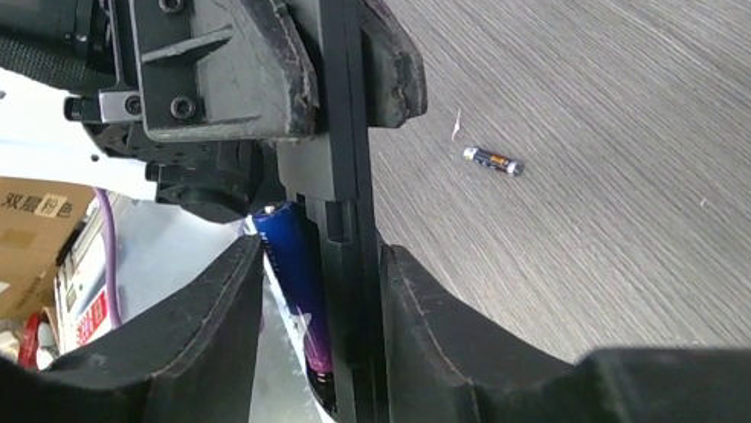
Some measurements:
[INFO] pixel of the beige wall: Can't see any beige wall
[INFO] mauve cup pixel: Not visible
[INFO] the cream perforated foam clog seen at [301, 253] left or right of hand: Not found
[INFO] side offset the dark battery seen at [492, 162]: Right 105 millimetres
